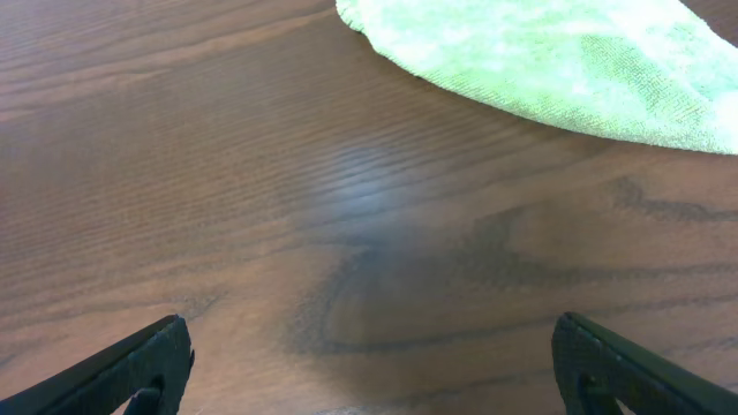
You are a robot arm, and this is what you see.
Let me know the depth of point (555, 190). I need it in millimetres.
The distance from the camera to point (555, 190) is 192 mm.
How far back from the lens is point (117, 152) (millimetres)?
In camera coordinates, point (117, 152) has a depth of 248 mm.
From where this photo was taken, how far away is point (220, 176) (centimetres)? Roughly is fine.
From where the picture was taken, point (220, 176) is about 23 cm away.
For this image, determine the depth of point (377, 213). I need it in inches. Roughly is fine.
The range from the camera to point (377, 213) is 8 in.
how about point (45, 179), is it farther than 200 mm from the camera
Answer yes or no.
Yes.
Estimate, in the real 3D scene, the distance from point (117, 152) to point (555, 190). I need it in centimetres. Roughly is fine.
distance from point (117, 152) to point (555, 190) is roughly 27 cm
